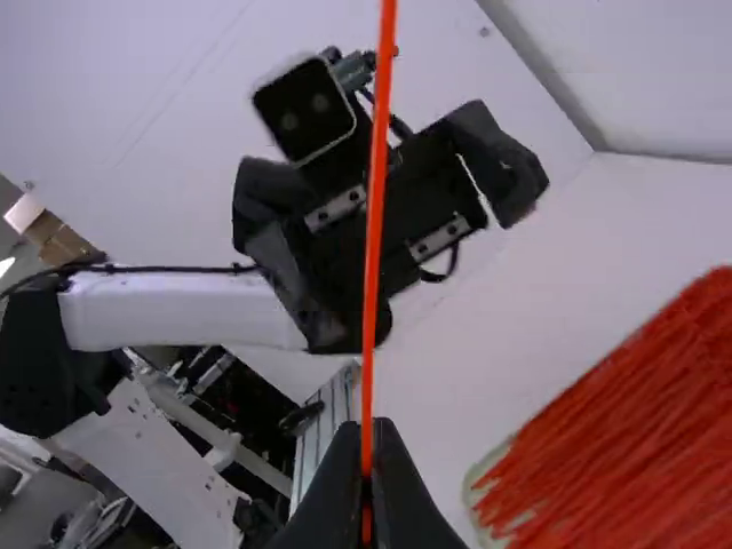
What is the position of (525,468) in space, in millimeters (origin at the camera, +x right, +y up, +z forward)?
(165, -197, 465)

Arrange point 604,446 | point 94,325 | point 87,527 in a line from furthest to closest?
point 87,527 → point 604,446 → point 94,325

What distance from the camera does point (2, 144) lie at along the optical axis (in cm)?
75.3

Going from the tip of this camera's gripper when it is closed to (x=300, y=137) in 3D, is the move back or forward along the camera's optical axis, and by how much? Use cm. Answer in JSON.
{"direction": "forward", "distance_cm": 12.4}

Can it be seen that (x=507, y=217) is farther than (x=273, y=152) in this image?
No

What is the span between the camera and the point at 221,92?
0.75 meters

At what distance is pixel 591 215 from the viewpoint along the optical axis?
0.70 metres

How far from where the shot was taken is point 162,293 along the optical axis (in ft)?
1.08

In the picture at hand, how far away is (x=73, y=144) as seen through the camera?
0.76 m

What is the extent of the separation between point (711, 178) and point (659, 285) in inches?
6.99

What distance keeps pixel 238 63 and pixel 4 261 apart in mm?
3823

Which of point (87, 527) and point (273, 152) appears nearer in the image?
point (273, 152)

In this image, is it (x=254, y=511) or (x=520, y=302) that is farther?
(x=520, y=302)

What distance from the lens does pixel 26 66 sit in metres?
0.72

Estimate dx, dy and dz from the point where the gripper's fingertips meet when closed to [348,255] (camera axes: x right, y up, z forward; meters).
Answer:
(-0.012, 0.049, 0.161)

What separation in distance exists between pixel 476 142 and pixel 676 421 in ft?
1.08

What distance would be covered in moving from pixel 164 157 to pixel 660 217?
2.539 ft

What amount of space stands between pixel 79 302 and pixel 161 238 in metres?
0.53

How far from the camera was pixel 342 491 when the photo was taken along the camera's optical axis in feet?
0.21

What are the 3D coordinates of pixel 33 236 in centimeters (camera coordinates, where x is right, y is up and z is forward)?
(-199.5, 26.0, 265.3)

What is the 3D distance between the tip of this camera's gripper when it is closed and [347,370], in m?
0.84

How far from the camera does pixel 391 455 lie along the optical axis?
0.243 feet

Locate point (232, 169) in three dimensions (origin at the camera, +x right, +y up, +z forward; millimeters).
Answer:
(-238, 194, 790)

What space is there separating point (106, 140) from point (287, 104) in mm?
703

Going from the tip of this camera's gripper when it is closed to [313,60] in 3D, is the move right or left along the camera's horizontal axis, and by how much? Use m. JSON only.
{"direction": "left", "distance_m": 0.026}

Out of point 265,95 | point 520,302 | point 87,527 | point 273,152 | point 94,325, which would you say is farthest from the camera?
point 87,527

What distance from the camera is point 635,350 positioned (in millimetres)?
460
